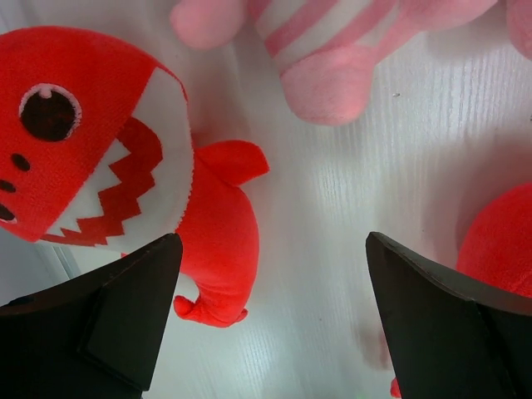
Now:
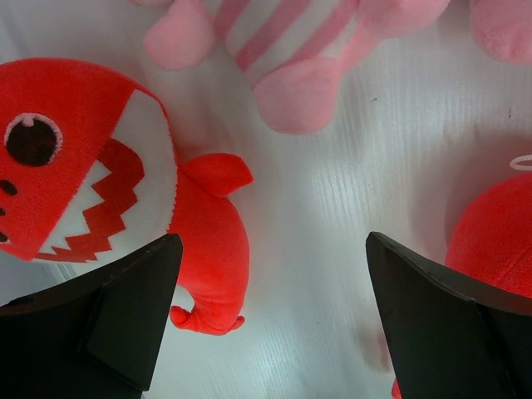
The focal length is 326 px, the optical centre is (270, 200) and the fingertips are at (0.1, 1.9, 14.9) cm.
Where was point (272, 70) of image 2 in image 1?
[305, 56]
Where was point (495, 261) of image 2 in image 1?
[516, 265]
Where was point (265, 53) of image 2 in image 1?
[300, 37]
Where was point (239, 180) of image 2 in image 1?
[256, 170]
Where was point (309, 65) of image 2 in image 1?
[345, 52]
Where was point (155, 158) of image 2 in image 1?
[174, 141]
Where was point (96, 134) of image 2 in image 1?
[117, 111]
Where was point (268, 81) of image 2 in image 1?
[300, 67]
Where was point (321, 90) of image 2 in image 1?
[355, 79]
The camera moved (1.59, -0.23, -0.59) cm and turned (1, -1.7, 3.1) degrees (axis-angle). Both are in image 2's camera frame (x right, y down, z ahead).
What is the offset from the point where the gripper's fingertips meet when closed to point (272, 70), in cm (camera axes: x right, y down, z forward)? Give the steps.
In image 1: (305, 56)
Lens distortion: small
Corrected for the turn = (305, 56) rotated by (-1, 1.7, -3.1) degrees = (307, 60)
Shift in x = 307 − 272 = 35 px
Pixels from centre = 307 − 270 = 37 px
Depth = (focal length × move right − pixels from centre × move ahead) ÷ shift = (326 × 1.59 − 37 × (-0.59)) ÷ 35 = (518.34 − (-21.83)) ÷ 35 = 540.17 ÷ 35 = 15.4 cm
Right of the camera = (x − centre x) × depth ÷ focal length = (272 − 270) × 15.4 ÷ 326 = 0.1 cm
Down from the camera = (y − centre y) × depth ÷ focal length = (70 − 200) × 15.4 ÷ 326 = -6.1 cm
From the fingertips = (right, down, depth) − fingertips = (0.1, -6.1, 15.4) − (0.1, 1.9, 14.9) = (0.0, -8.0, 0.5) cm
Between the fingers? no
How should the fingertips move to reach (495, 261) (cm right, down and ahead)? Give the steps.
In image 1: (516, 265)
Lens distortion: small
Corrected for the turn = (516, 265) rotated by (-1, 1.7, -3.1) degrees = (536, 258)
Shift in x = 536 − 495 = 41 px
Pixels from centre = 536 − 270 = 266 px
Depth = (focal length × move right − pixels from centre × move ahead) ÷ shift = (326 × 1.59 − 266 × (-0.59)) ÷ 41 = (518.34 − (-156.94)) ÷ 41 = 675.28 ÷ 41 = 16.5 cm
Right of the camera ≈ 11.5 cm
Down from the camera ≈ 3.2 cm
From the fingertips = (right, down, depth) − fingertips = (11.5, 3.2, 16.5) − (0.1, 1.9, 14.9) = (11.4, 1.3, 1.6) cm
Between the fingers? no
